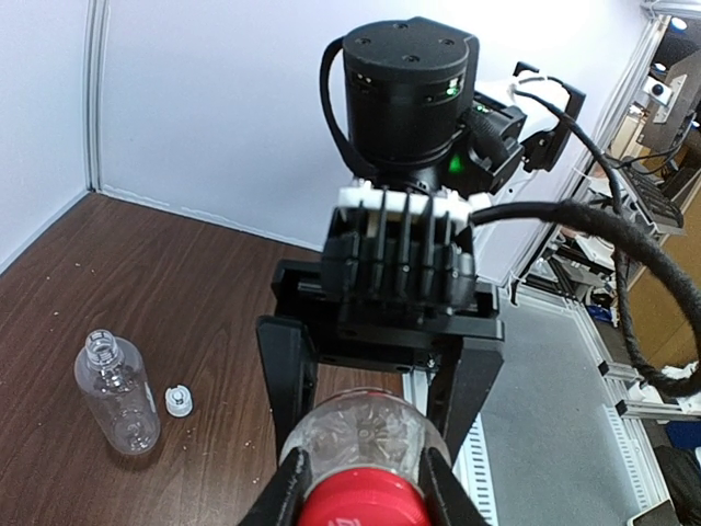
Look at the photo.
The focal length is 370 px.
Query: Taking the point where the gripper's fingers meet when closed as the origin, give the x, y, z location of the small bottle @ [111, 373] in centimetres along the camera axes, x forward, y right, z up.
Result: (16.4, -21.3, -3.2)
